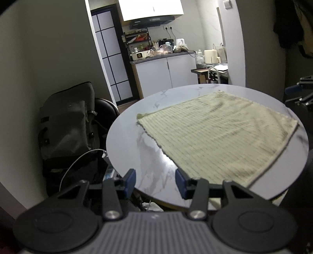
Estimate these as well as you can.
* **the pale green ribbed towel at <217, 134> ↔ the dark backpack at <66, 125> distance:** 66 cm
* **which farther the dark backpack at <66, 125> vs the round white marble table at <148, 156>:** the dark backpack
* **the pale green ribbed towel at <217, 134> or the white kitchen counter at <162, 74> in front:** the pale green ribbed towel
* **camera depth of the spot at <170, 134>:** 32 cm
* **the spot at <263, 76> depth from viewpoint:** 109 cm
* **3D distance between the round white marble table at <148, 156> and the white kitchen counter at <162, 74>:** 205 cm
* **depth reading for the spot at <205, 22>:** 198 cm
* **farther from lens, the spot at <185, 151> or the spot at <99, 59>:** the spot at <99, 59>
